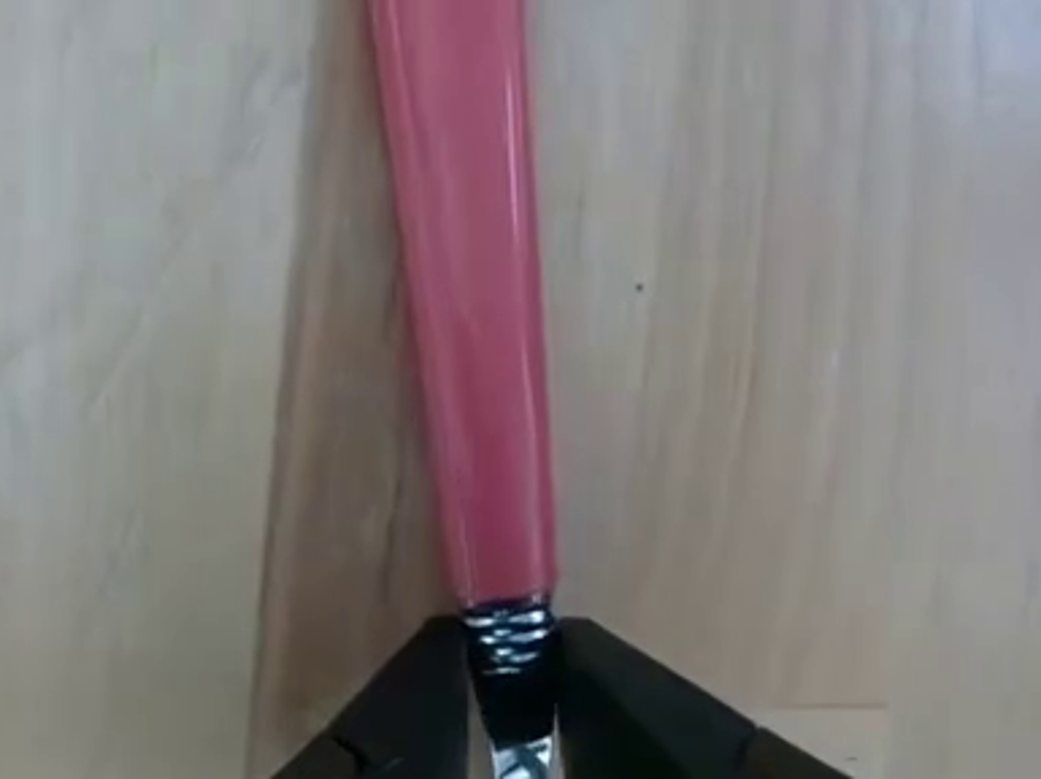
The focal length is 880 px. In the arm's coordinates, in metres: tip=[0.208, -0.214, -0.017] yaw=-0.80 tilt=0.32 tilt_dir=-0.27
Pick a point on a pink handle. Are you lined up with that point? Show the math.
Pink handle: at (452, 55)
Spot straight below the gripper: (501, 647)
Offset right in the picture ≈ -0.011 m
Offset up in the picture ≈ 0.063 m
Picture right, in the arm's axes = (cos(yaw), sin(yaw)) = (cos(-0.80), sin(-0.80)) = (0.697, -0.717)
Picture up, in the arm's axes = (-sin(yaw), cos(yaw)) = (0.717, 0.697)
Move = offset right * picture right + offset up * picture up = -0.011 * (0.697, -0.717) + 0.063 * (0.717, 0.697) = (0.038, 0.052) m
Target = tip + move = (0.208, -0.214) + (0.038, 0.052) = (0.246, -0.162) m
Distance to move = sqrt(0.038^2 + 0.052^2) = 0.064 m
Lined up (within 0.02 m)? 0.064 >= 0.02, so no
